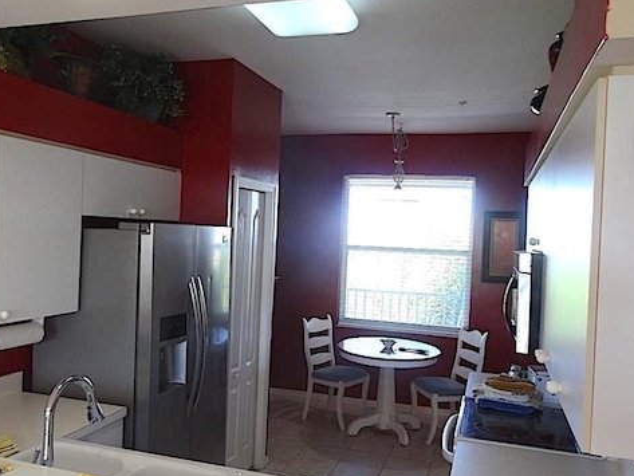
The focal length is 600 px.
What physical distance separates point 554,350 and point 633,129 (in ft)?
1.93

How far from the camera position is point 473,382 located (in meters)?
3.37

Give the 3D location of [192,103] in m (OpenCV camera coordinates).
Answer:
(-0.72, -0.78, 3.44)

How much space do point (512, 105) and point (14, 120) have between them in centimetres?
337

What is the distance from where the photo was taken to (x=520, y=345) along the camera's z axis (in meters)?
1.89

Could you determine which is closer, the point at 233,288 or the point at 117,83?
the point at 117,83

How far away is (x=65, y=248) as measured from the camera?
2.50 metres

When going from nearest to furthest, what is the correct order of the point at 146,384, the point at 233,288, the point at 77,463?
1. the point at 77,463
2. the point at 146,384
3. the point at 233,288

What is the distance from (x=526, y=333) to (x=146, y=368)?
1.58 metres

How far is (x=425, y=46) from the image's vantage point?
122 inches

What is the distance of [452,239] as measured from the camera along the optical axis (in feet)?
18.3

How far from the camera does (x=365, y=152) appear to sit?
5.77 metres

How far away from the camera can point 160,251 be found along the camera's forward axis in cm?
262

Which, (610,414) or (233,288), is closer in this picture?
(610,414)

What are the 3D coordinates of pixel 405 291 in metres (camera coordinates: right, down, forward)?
(0.83, 0.51, 5.69)

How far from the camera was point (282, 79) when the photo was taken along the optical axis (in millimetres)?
3786

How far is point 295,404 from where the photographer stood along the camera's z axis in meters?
5.82

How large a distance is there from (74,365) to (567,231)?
219cm

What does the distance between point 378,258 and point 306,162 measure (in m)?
1.18

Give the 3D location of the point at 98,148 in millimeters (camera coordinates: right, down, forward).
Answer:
(-1015, -417, 2725)

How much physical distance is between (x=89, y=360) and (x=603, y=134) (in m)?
2.30

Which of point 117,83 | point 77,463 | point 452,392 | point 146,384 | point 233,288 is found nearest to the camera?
point 77,463

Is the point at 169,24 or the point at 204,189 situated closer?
the point at 169,24
